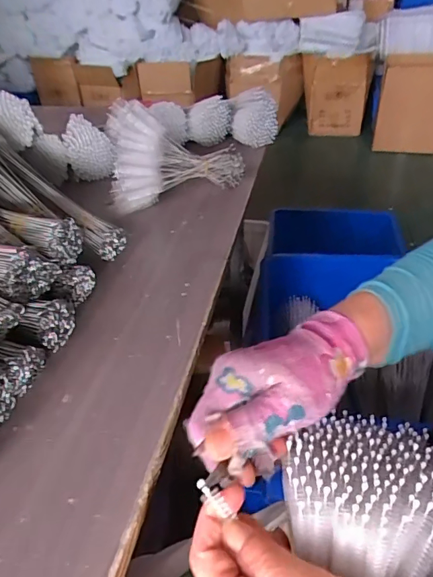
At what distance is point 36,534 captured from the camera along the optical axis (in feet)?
1.024

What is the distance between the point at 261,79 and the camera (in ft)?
8.035

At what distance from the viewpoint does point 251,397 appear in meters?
0.264

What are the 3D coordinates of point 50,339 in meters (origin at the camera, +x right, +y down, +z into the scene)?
(-0.164, 0.050, 0.445)

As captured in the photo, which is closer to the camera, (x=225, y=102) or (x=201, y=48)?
(x=225, y=102)

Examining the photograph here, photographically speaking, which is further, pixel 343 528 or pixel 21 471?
pixel 21 471

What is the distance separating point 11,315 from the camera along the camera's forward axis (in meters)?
0.401

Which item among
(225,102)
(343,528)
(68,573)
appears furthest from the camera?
(225,102)

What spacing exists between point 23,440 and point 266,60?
98.34 inches

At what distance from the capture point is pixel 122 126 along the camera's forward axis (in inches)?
24.62

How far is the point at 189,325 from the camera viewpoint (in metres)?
0.480

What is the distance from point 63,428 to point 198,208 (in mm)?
399

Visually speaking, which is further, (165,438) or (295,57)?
(295,57)

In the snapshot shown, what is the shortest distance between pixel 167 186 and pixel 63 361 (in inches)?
13.41

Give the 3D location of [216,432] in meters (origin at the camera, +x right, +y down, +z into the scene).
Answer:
(0.000, 0.081, 0.252)

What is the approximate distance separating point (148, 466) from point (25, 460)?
0.321 feet

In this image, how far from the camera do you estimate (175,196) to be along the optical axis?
0.694 m

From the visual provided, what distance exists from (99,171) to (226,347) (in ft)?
1.622

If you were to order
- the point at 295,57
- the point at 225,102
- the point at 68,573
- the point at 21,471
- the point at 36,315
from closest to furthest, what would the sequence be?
the point at 68,573
the point at 21,471
the point at 36,315
the point at 225,102
the point at 295,57

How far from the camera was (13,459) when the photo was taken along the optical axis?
357 mm

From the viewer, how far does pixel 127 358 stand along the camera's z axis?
1.468 feet

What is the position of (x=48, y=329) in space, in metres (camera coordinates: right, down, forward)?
(-0.164, 0.040, 0.436)

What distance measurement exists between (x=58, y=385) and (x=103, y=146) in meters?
0.496
